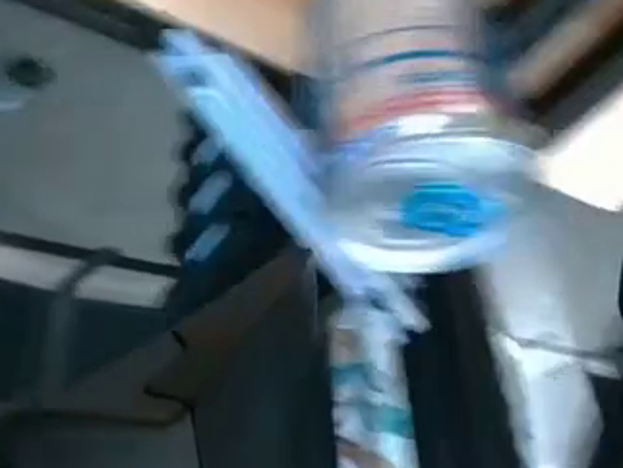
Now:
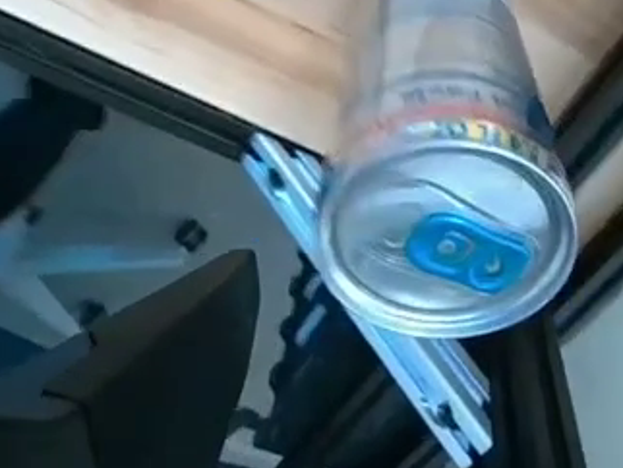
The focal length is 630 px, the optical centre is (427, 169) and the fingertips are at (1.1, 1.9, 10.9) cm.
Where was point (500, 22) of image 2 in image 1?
out of view
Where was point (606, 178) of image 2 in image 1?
[541, 64]
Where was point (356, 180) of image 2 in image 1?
[362, 173]
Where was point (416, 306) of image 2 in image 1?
[398, 244]
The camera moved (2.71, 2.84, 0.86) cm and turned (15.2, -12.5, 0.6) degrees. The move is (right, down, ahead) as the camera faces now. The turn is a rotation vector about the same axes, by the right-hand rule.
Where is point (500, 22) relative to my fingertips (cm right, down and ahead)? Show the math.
Same point in image 1: out of view, so can't triangulate
Estimated depth ≈ 17.3 cm
Right of the camera = (x - centre x) · depth / focal length = (500 - 427) · 17.3 / 630 = 2.0 cm
Down from the camera = (y - centre y) · depth / focal length = (22 - 169) · 17.3 / 630 = -4.0 cm
From the fingertips = (right, down, depth) - fingertips = (2.0, -4.0, 17.3) - (1.1, 1.9, 10.9) = (0.9, -5.9, 6.4) cm
Between the fingers? no
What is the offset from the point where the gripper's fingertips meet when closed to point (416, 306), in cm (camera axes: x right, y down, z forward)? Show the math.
Same point in image 1: (398, 244)
Lens distortion: small
Without the rotation = (398, 244) rotated by (-15.2, 12.5, -0.6) degrees = (542, 426)
Disparity in x = 542 - 416 = 126 px
Pixels from centre = 542 - 427 = 115 px
Depth = (focal length · move right - pixels from centre · move ahead) / disparity = (630 · 2.71 - 115 · 0.86) / 126 = (1707.3 - 98.9) / 126 = 1608.4 / 126 = 12.8 cm
Right of the camera = (x - centre x) · depth / focal length = (416 - 427) · 12.8 / 630 = -0.2 cm
Down from the camera = (y - centre y) · depth / focal length = (306 - 169) · 12.8 / 630 = 2.8 cm
From the fingertips = (right, down, depth) - fingertips = (-0.2, 2.8, 12.8) - (1.1, 1.9, 10.9) = (-1.3, 0.9, 1.9) cm
Between the fingers? maybe
